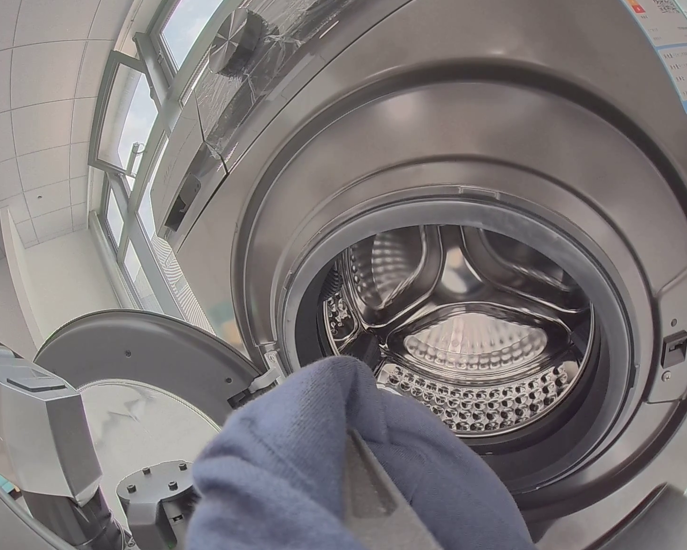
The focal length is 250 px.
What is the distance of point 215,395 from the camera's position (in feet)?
0.806

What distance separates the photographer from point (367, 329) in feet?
1.860

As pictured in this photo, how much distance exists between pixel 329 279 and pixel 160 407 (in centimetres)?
25.8

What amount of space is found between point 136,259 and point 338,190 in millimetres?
3382

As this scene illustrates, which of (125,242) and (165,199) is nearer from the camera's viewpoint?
(165,199)

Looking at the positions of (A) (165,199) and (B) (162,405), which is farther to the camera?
(A) (165,199)

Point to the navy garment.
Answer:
[283,490]

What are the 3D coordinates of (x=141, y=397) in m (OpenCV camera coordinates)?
(-0.242, 0.146, 0.214)

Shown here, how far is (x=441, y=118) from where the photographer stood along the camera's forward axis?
12.2 cm

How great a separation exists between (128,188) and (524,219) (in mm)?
3260

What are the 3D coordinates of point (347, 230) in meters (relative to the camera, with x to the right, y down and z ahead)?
(0.003, -0.032, 0.173)

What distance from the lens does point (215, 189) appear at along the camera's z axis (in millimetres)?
219

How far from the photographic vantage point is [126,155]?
1.803 metres

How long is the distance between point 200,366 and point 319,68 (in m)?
0.306

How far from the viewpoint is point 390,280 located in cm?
50.6

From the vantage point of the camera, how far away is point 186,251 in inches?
11.80

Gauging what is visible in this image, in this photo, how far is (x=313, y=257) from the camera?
7.69 inches

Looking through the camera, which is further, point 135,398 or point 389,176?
point 135,398
